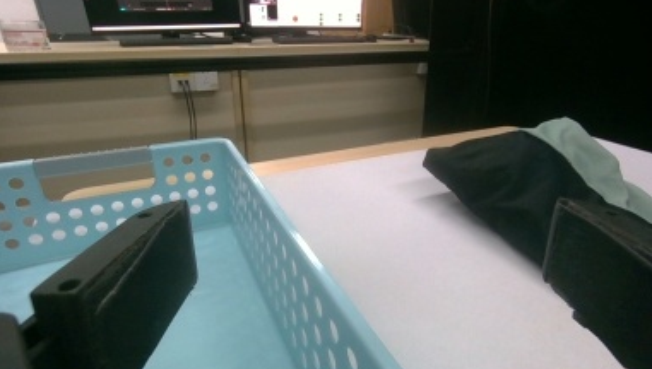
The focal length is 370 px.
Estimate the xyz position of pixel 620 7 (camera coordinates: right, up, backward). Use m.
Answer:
(0.925, 0.557, -1.150)

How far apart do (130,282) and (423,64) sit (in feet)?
6.30

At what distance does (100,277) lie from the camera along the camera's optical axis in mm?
62

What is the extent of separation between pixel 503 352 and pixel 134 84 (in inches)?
54.36

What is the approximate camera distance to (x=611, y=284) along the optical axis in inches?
2.74

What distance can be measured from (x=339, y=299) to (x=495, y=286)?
0.19m

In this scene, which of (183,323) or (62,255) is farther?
(62,255)

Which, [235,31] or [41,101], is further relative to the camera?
[235,31]

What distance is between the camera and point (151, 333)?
0.07m

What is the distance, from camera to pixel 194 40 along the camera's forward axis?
1.54 meters

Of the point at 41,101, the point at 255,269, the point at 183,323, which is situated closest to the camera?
the point at 183,323

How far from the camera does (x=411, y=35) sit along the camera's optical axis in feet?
6.71

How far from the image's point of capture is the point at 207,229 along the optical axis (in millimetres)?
343

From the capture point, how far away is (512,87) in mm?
1510

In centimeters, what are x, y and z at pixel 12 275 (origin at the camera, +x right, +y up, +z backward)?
(-24.0, -7.0, -28.6)

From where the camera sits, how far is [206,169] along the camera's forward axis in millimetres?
330

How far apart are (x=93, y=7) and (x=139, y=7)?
6.44 inches

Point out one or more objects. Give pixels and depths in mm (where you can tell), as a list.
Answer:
- basket (228, 209)
- garment (519, 180): 328 mm
